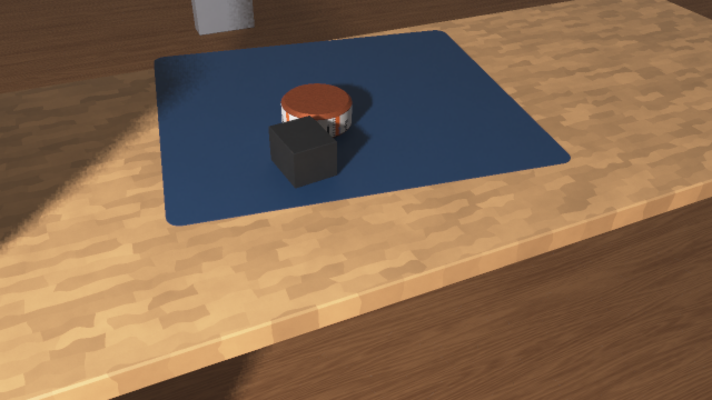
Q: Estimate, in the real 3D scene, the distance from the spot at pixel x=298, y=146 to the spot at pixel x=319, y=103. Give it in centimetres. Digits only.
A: 10.8
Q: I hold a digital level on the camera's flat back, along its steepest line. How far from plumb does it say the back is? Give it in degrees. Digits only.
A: 38
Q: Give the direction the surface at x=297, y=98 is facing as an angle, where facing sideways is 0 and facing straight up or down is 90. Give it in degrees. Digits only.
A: 90
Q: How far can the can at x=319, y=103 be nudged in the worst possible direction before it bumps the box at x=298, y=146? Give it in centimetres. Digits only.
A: 1.3
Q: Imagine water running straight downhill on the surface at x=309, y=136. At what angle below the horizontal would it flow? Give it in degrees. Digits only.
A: 0
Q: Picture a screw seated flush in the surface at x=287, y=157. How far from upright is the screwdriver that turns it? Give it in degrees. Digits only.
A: 89
